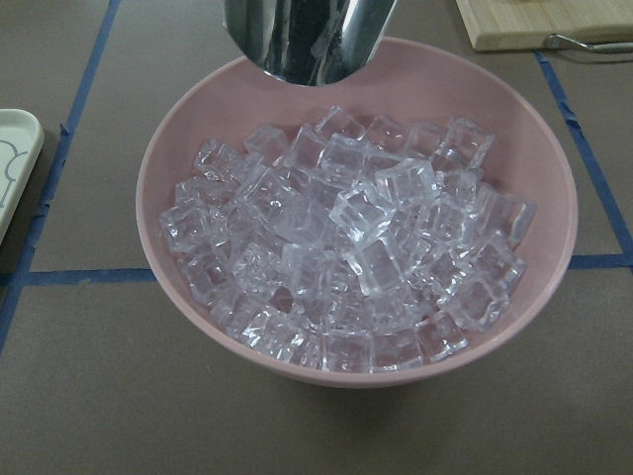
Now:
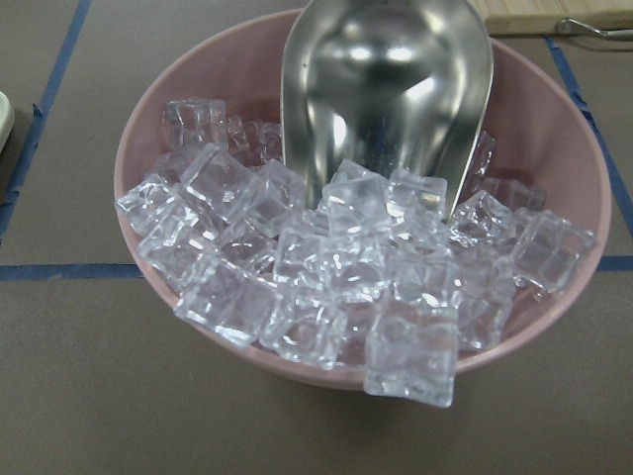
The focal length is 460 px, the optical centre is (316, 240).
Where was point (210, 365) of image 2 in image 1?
[226, 359]
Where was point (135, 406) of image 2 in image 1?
[160, 396]
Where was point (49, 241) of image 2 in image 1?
[78, 249]
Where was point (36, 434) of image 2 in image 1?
[70, 422]
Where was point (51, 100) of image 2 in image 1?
[77, 120]
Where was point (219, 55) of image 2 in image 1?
[231, 79]
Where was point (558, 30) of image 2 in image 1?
[547, 45]
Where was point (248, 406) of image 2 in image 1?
[261, 394]
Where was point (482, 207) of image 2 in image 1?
moved
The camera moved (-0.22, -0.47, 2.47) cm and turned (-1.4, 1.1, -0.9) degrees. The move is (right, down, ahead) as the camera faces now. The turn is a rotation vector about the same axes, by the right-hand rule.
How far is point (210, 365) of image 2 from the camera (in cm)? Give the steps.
In image 1: (226, 359)
Lens distortion: small
Corrected for the turn = (226, 359) rotated by (1.4, -1.1, 0.9) degrees = (216, 346)
Shift in y = 346 − 365 = -19 px
Pixels from centre = 346 − 240 = 106 px
Depth = (focal length × move down − pixels from centre × move ahead) ÷ shift = (460 × (-0.47) − 106 × 2.47) ÷ (-19) = (-216.2 − 261.82) ÷ (-19) = -478.02 ÷ (-19) = 25.2 cm
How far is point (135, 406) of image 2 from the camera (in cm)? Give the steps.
In image 1: (160, 396)
Lens distortion: small
Corrected for the turn = (160, 396) rotated by (1.4, -1.1, 0.9) degrees = (149, 382)
Shift in y = 382 − 406 = -24 px
Pixels from centre = 382 − 240 = 142 px
Depth = (focal length × move down − pixels from centre × move ahead) ÷ shift = (460 × (-0.47) − 142 × 2.47) ÷ (-24) = (-216.2 − 350.74) ÷ (-24) = -566.94 ÷ (-24) = 23.6 cm
